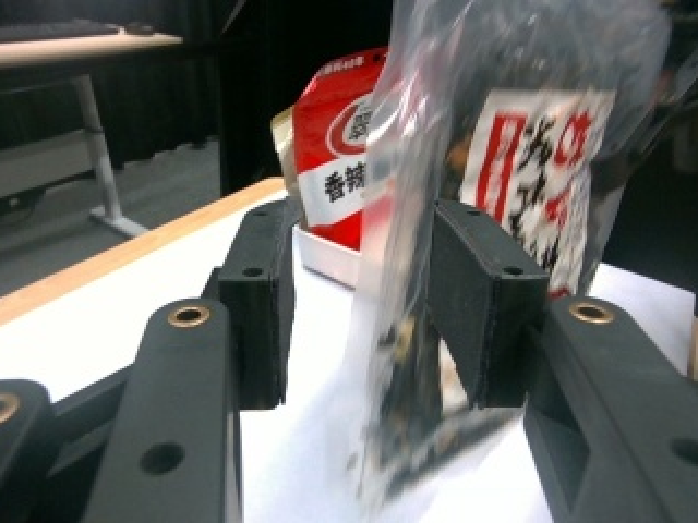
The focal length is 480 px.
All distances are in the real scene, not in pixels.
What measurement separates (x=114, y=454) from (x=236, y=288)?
0.035 meters

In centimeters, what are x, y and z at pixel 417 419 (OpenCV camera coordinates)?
(2.8, 6.6, 19.7)

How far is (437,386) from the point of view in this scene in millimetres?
196

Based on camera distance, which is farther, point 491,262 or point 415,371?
point 415,371

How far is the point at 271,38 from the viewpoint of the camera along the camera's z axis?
1.227m

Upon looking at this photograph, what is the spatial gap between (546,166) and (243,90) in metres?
1.404

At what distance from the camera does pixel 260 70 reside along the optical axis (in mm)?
1360

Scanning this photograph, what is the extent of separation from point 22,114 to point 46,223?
16.87 inches

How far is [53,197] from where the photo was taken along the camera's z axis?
2088mm

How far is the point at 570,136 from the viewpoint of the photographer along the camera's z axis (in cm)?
19.6

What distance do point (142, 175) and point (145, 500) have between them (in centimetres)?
255.3

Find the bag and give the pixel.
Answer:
(507, 142)

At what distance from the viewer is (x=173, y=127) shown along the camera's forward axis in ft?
8.291

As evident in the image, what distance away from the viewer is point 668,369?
0.065 metres

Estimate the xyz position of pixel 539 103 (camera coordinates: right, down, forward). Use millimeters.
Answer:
(71, -59, 179)

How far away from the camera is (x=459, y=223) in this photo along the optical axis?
0.335 ft

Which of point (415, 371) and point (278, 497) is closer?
point (415, 371)

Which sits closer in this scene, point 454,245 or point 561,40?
point 454,245
